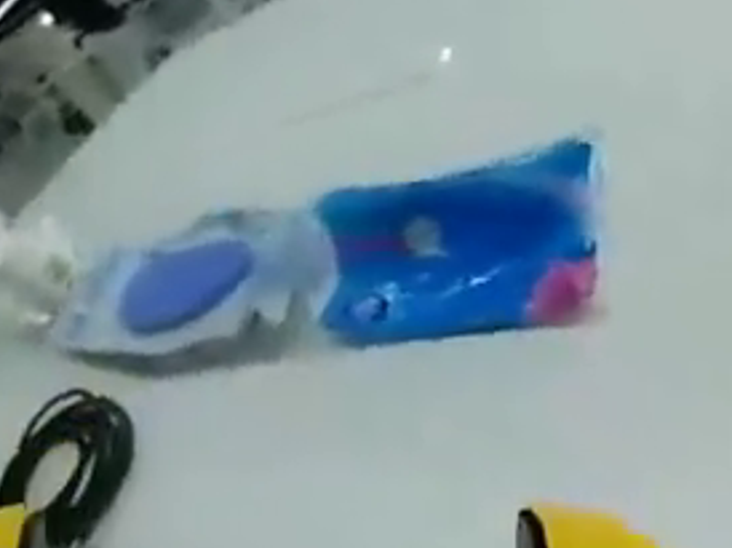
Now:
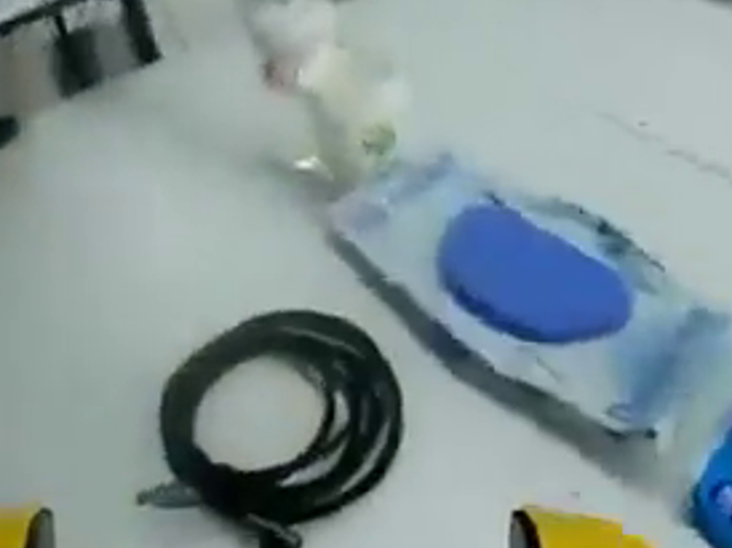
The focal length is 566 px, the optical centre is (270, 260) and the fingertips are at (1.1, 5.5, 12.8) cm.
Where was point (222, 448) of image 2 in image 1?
[37, 504]
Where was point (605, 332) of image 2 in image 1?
[240, 280]
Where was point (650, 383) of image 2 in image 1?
[271, 286]
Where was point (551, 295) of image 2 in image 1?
[196, 285]
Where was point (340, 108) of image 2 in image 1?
[23, 267]
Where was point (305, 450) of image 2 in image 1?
[74, 476]
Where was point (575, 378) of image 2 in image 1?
[220, 322]
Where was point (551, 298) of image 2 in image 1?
[197, 287]
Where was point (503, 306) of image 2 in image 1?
[165, 315]
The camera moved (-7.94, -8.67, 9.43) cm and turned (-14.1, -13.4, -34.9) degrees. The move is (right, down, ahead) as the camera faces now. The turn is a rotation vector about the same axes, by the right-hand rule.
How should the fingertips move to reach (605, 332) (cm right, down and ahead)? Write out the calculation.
Match in image 1: (240, 280)
Lens distortion: too large to triangulate
Depth by eye ≈ 22.7 cm
Right of the camera ≈ 15.5 cm
Down from the camera ≈ 3.3 cm
From the fingertips = (right, down, depth) - fingertips = (15.5, 3.3, 22.7) - (1.1, 5.5, 12.8) = (14.4, -2.2, 9.9) cm
Is that point where the fingertips would close? no
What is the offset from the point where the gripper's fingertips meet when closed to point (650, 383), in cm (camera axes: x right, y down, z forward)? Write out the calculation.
Match in image 1: (271, 286)
Lens distortion: too large to triangulate
Depth by eye ≈ 19.0 cm
Right of the camera ≈ 15.6 cm
Down from the camera ≈ 5.1 cm
From the fingertips = (right, down, depth) - fingertips = (15.6, 5.1, 19.0) - (1.1, 5.5, 12.8) = (14.5, -0.4, 6.2) cm
Is that point where the fingertips would close? no
